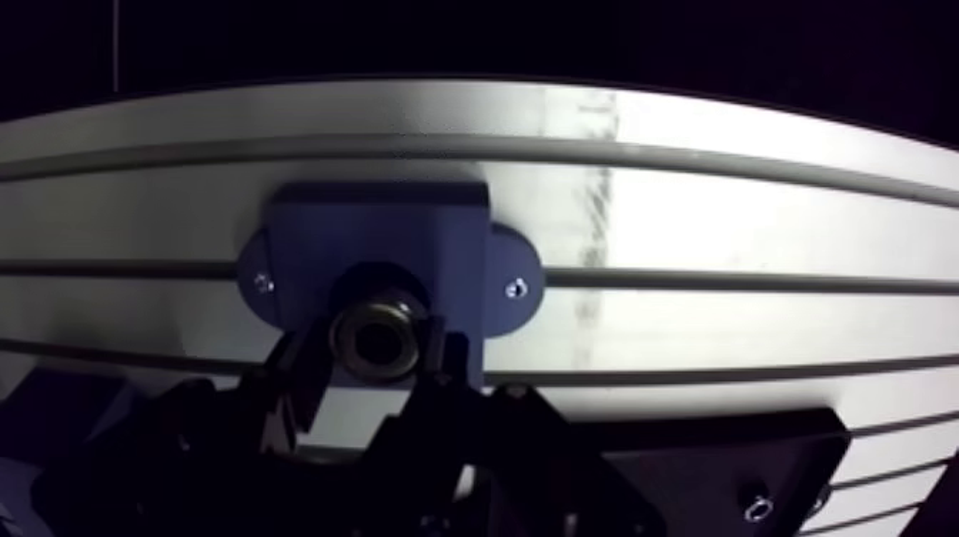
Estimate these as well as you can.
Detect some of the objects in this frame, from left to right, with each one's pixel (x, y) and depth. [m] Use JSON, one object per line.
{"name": "metal cylindrical fitting", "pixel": [374, 340], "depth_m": 0.179}
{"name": "blue mounting block", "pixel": [484, 279], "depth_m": 0.182}

